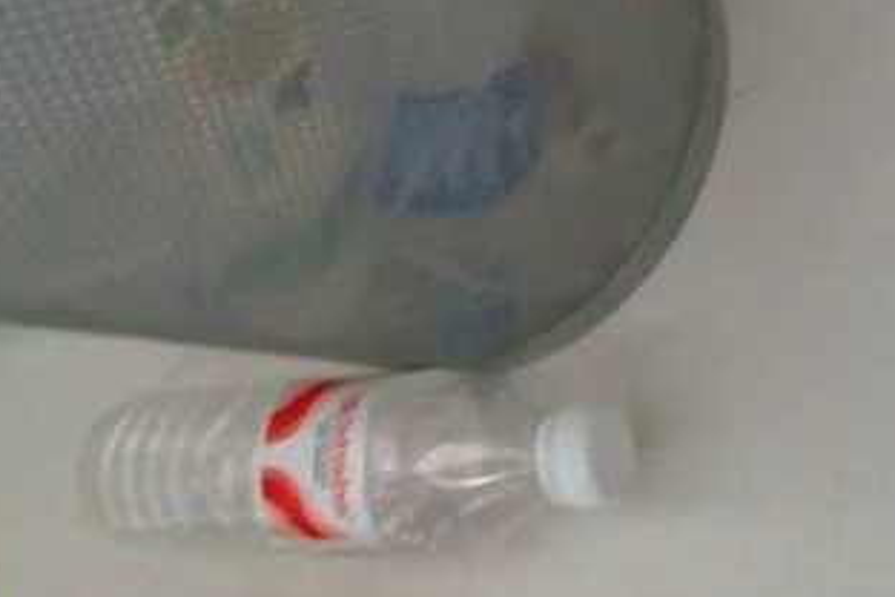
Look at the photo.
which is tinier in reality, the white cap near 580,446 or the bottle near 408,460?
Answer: the white cap
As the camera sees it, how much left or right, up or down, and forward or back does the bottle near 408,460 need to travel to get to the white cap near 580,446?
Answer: right by 2.1 inches; up by 0.4 inches; back by 1.0 inches
